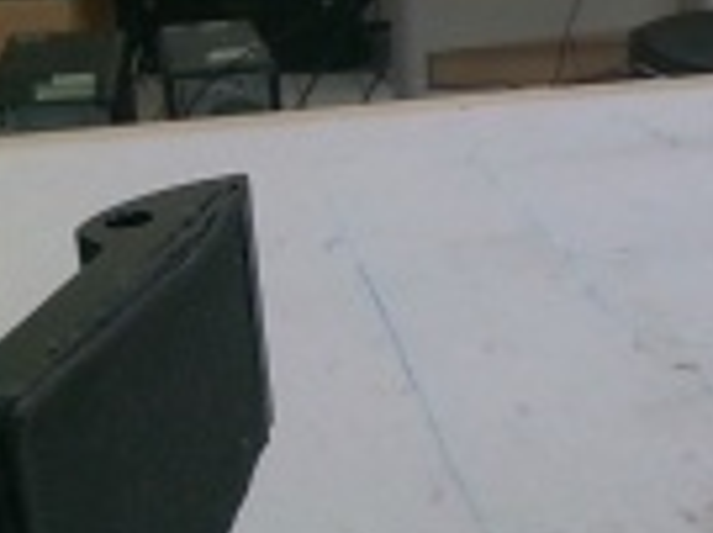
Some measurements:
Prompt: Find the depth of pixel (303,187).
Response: Somewhere near 0.421m.

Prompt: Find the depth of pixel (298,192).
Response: Somewhere near 0.417m.

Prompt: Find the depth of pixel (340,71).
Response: Somewhere near 2.035m.

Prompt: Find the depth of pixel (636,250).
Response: Somewhere near 0.348m.

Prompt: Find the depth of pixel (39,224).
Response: Somewhere near 0.400m.

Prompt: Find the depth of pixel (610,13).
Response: Somewhere near 1.888m.

